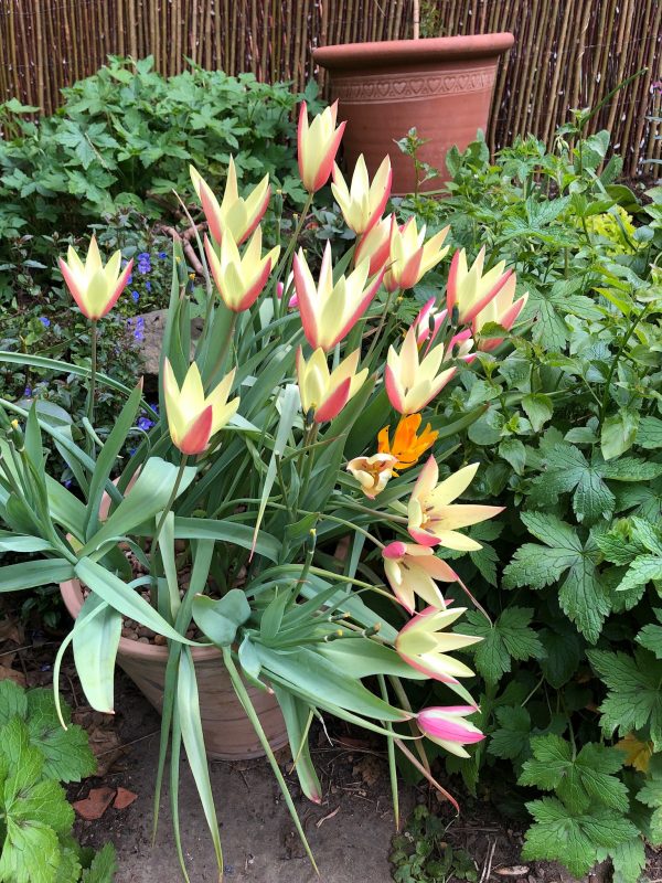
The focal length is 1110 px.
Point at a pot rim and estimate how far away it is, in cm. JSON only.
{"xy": [412, 51], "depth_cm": 242.8}
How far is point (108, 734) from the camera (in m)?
1.559
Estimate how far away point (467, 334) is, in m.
1.257
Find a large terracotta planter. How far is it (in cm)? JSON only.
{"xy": [210, 688], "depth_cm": 132.6}
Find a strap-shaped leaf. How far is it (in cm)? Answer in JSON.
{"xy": [97, 651], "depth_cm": 112.4}
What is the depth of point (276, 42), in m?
2.905
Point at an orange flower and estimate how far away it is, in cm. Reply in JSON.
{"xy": [406, 442], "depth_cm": 112.7}
